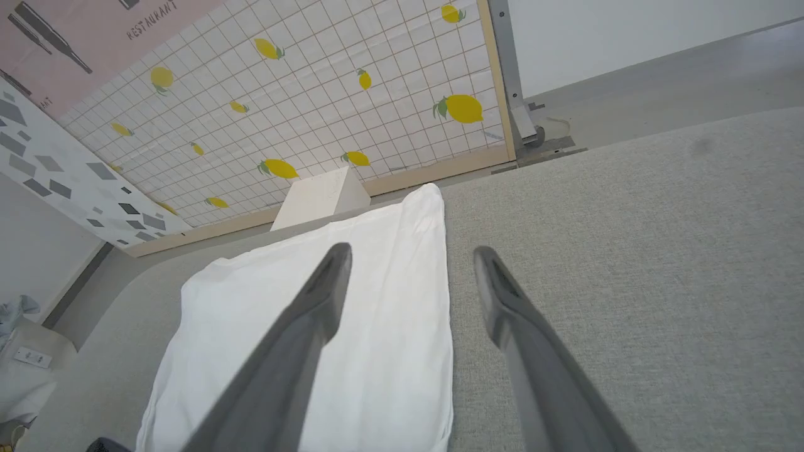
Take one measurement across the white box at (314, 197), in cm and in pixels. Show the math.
Real span ≈ 25.6 cm
Edge pixels: (281, 206), (362, 185)
Span in pixels = √((362 - 281)² + (206 - 185)²) = 84 px
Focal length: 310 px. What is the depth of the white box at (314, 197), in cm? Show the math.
Distance = focal length × real span / span in pixels = 310 × 25.6 / 84 = 94.5 cm
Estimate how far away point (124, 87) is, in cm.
80.2
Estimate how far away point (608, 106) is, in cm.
85.4
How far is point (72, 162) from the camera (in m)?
1.030
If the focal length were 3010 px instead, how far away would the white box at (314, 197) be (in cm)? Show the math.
Distance = focal length × real span / span in pixels = 3010 × 25.6 / 84 = 917.3 cm
